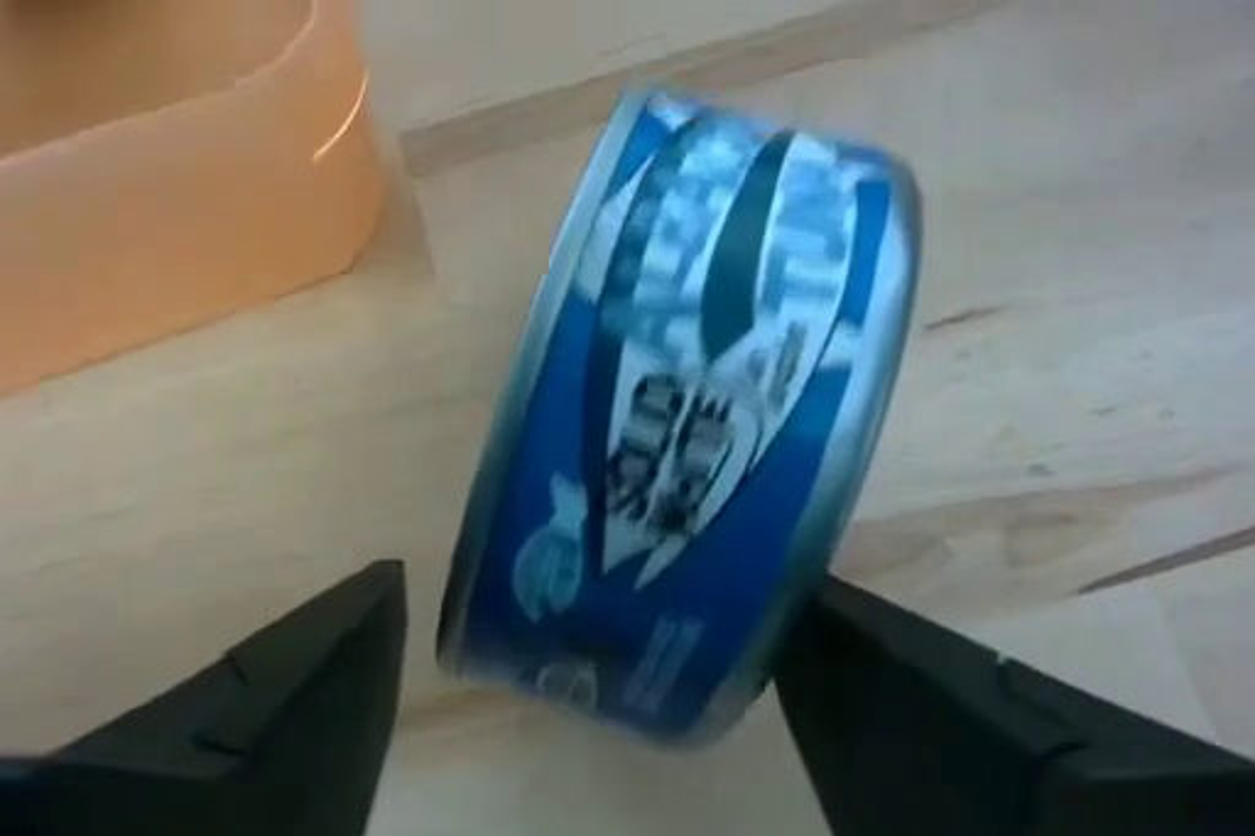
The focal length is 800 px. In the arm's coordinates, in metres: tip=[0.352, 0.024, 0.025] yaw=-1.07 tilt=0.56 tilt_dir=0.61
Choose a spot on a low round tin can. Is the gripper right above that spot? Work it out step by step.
Low round tin can: pixel (687, 430)
Where the gripper would land: (590, 587)
Offset right in the image ~ 0.009 m
Offset up in the image ~ 0.014 m
Image right, in the arm's axes = (cos(yaw), sin(yaw)) = (cos(-1.07), sin(-1.07)) = (0.480, -0.877)
Image up, in the arm's axes = (-sin(yaw), cos(yaw)) = (0.877, 0.480)
Move = offset right * image right + offset up * image up = 0.009 * (0.480, -0.877) + 0.014 * (0.877, 0.480) = (0.017, -0.001) m
Goal = tip + move = (0.352, 0.024) + (0.017, -0.001) = (0.369, 0.023) m
Distance to move = sqrt(0.017**2 + (-0.001)**2) = 0.017 m
Lined up (within 0.02 m)? 0.017 < 0.02, so yes
